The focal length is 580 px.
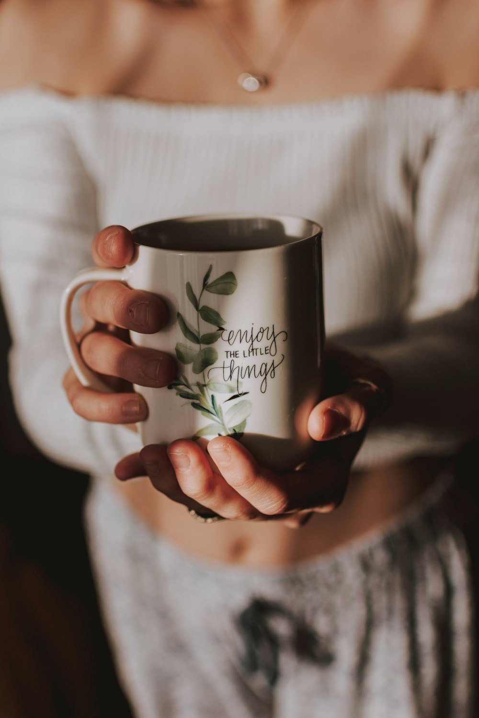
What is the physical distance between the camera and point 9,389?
1465mm

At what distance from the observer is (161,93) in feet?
2.54

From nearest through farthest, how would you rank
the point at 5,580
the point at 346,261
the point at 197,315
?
the point at 197,315
the point at 346,261
the point at 5,580

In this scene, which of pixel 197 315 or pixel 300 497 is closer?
pixel 197 315

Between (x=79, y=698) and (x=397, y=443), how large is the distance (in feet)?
3.23

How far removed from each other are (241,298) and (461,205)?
0.48 metres

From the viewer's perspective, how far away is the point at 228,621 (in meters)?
0.78

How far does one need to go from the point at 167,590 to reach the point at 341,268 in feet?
1.69

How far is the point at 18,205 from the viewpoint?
0.72 meters

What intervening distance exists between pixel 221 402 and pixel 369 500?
46 cm

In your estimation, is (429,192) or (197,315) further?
(429,192)

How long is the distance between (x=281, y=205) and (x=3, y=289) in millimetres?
390

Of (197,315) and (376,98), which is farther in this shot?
(376,98)

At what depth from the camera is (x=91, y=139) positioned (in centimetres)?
74

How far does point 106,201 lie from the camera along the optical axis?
0.77m

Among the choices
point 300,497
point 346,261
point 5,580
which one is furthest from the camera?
point 5,580

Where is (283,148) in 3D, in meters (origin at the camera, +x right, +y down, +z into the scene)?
(0.06, -0.27, 0.75)

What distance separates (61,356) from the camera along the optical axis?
0.65m

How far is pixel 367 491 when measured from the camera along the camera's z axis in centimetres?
75

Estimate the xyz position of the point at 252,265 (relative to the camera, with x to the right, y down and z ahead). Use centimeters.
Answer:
(1, -6, 34)

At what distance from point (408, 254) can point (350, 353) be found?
0.31m

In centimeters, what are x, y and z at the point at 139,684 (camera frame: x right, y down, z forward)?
(-15, 49, 87)

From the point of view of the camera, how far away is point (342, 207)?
0.75 m
